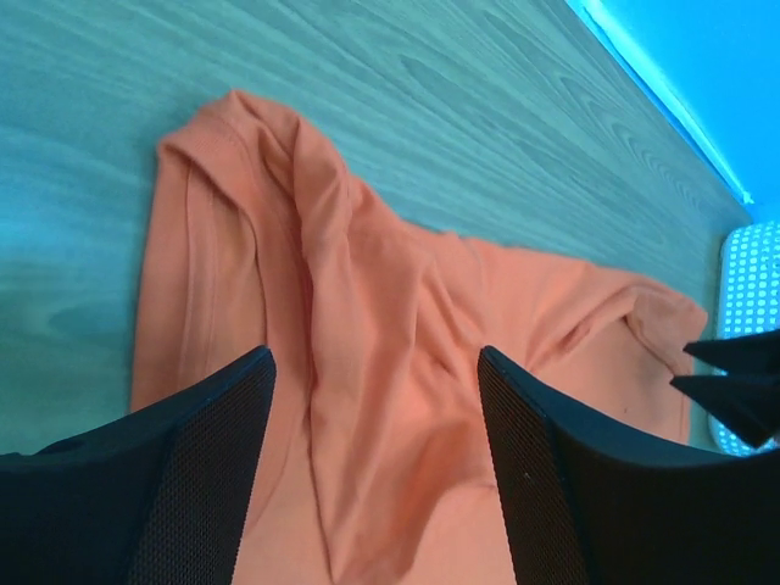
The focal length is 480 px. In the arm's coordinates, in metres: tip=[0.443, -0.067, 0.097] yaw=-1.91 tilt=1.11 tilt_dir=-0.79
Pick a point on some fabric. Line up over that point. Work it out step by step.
Fabric: at (274, 249)
Where the gripper would land: (258, 342)
Offset right in the image ≈ 0.005 m
Offset up in the image ≈ 0.042 m
Image right, in the arm's axes = (cos(yaw), sin(yaw)) = (cos(-1.91), sin(-1.91)) = (-0.333, -0.943)
Image up, in the arm's axes = (-sin(yaw), cos(yaw)) = (0.943, -0.333)
Move = offset right × image right + offset up × image up = 0.005 × (-0.333, -0.943) + 0.042 × (0.943, -0.333) = (0.038, -0.019) m
Target = tip + move = (0.443, -0.067) + (0.038, -0.019) = (0.481, -0.086) m
Distance to move = √(0.038² + (-0.019)²) = 0.042 m
Lined up before the move (within 0.02 m)? 0.042 ≥ 0.02, so no
